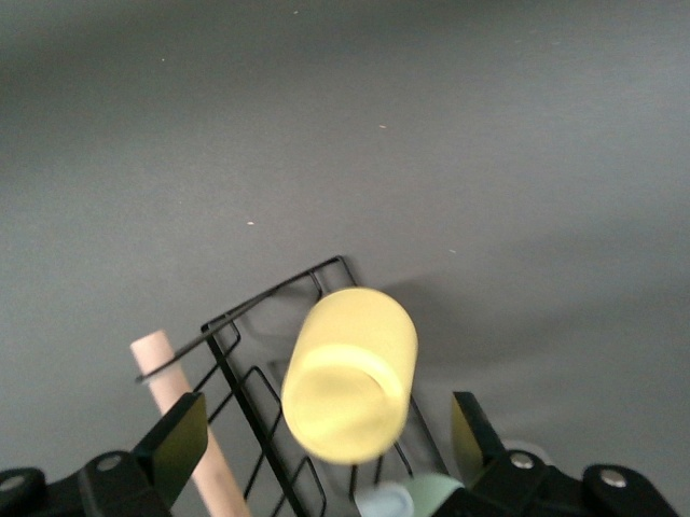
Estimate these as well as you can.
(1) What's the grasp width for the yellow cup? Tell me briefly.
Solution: The yellow cup: about 5.7 cm.
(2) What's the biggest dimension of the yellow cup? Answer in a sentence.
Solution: It's 9.6 cm long.
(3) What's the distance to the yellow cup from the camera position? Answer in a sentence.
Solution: The yellow cup sits about 18.4 cm away.
